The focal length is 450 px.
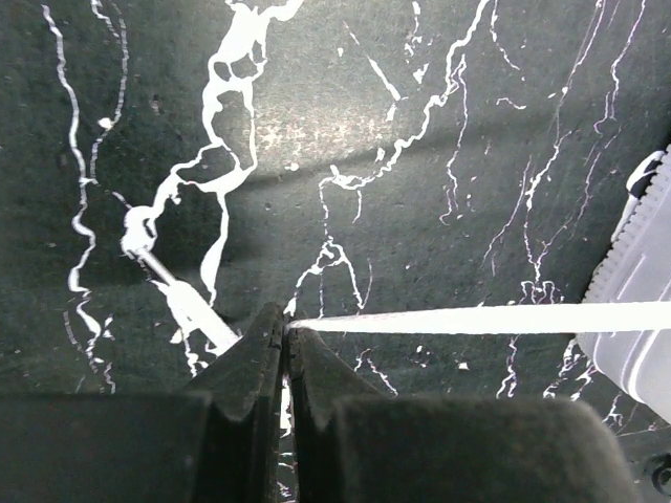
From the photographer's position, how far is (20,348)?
0.158m

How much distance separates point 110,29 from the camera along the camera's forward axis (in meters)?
0.118

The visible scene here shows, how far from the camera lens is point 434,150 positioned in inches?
6.77

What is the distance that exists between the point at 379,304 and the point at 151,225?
0.338ft

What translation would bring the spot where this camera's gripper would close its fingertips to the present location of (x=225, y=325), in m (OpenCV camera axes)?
(-0.028, 0.011, 0.034)

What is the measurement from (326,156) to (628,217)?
157mm

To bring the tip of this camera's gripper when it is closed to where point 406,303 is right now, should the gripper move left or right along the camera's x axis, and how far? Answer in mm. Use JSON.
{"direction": "right", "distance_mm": 48}

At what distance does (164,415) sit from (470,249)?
0.187 metres

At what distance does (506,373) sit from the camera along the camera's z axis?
0.865 feet

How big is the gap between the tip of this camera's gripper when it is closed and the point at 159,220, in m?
0.053

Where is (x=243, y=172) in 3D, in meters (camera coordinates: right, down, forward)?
(-0.031, -0.027, 0.152)

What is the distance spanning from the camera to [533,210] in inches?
8.02

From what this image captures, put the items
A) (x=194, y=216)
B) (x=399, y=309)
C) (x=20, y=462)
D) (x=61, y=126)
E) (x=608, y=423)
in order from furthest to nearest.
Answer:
(x=608, y=423), (x=399, y=309), (x=194, y=216), (x=61, y=126), (x=20, y=462)

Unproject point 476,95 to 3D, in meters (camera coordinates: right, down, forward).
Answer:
(0.049, -0.055, 0.166)

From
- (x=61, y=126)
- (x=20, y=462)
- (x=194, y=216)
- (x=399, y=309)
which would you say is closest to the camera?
(x=20, y=462)

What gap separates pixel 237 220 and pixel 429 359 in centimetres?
13.0

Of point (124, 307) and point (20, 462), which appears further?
point (124, 307)

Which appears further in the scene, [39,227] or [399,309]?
[399,309]

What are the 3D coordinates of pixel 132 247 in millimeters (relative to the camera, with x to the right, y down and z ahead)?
(-71, -1, 152)

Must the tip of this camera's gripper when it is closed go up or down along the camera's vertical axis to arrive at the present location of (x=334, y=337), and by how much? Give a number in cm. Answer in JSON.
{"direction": "down", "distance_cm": 2.0}

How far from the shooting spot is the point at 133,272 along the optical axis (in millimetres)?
157

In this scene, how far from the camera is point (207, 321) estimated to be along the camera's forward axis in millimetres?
179

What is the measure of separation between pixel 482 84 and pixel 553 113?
36mm

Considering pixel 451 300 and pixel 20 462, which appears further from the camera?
pixel 451 300

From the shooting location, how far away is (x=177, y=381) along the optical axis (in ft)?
0.625

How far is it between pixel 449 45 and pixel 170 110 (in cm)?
9.3

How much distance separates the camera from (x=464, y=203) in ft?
0.623
